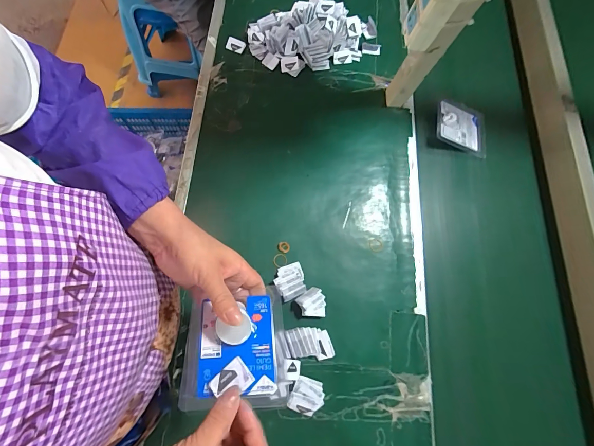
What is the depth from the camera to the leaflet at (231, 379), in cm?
28.7
